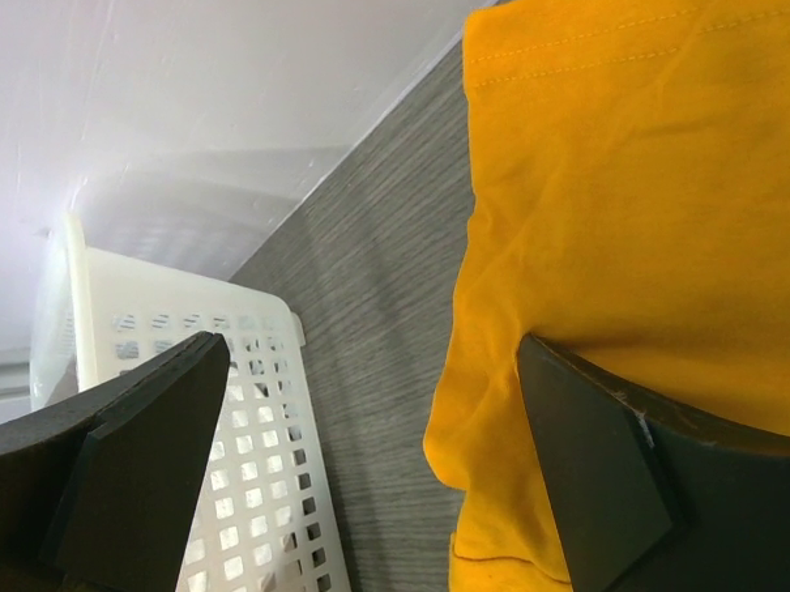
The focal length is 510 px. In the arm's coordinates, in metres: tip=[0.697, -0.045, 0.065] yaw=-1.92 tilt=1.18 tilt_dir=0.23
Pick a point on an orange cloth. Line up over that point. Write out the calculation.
Orange cloth: at (635, 89)
Where the gripper would land: (445, 338)
Offset right in the image ~ 0.059 m
Offset up in the image ~ 0.066 m
Image right, in the arm's axes = (cos(yaw), sin(yaw)) = (cos(-1.92), sin(-1.92)) = (-0.342, -0.940)
Image up, in the arm's axes = (-sin(yaw), cos(yaw)) = (0.940, -0.342)
Move = offset right * image right + offset up * image up = 0.059 * (-0.342, -0.940) + 0.066 * (0.940, -0.342) = (0.042, -0.078) m
New position = tip + move = (0.697, -0.045) + (0.042, -0.078) = (0.739, -0.123) m
Distance to move = sqrt(0.042**2 + (-0.078)**2) = 0.089 m
Lined up to begin with (within 0.02 m)? 0.089 >= 0.02, so no
